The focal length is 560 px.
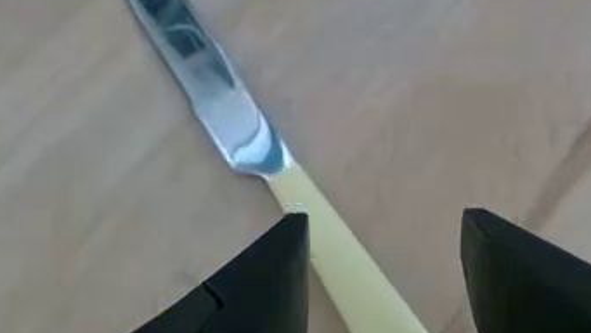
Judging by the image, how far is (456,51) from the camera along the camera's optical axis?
0.17 m

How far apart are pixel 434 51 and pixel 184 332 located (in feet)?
0.44

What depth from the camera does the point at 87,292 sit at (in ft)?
0.53

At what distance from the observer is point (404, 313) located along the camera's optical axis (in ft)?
0.51

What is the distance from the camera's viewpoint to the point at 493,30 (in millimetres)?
175

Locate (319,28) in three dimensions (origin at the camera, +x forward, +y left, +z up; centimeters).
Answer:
(17.6, -0.8, 4.4)

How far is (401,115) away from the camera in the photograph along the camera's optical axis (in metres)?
0.17

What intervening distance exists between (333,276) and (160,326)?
95 millimetres

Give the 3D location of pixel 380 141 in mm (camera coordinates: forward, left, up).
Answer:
(169, -26, 8)

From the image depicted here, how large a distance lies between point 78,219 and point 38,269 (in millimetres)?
17

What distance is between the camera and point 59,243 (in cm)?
16.4

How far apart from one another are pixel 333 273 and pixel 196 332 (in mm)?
96

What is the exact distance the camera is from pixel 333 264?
0.516 ft

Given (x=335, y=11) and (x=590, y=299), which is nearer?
(x=590, y=299)

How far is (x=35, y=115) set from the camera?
0.17 m

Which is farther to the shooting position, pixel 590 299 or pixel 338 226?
pixel 338 226

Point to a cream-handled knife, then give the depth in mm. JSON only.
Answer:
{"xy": [194, 75], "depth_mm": 169}
